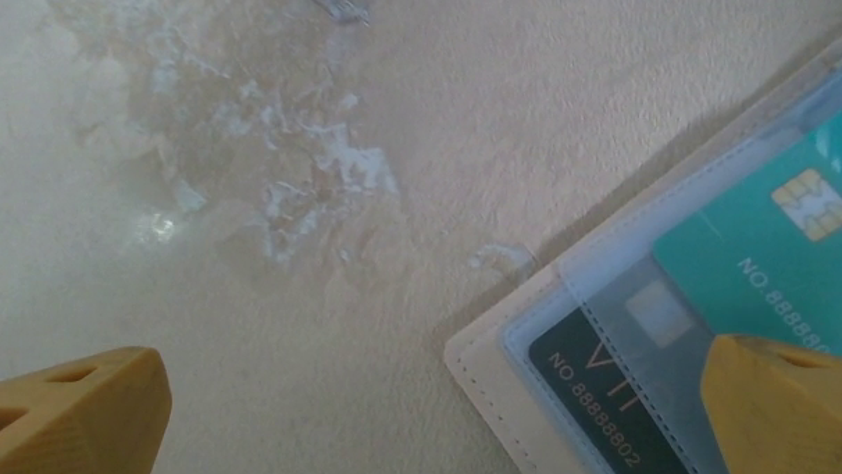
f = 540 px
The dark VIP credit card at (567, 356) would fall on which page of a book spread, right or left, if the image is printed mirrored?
Left.
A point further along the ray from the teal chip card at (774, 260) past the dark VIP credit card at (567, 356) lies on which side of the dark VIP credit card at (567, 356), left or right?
Left.
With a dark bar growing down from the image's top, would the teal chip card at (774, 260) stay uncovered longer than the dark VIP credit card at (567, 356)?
No.
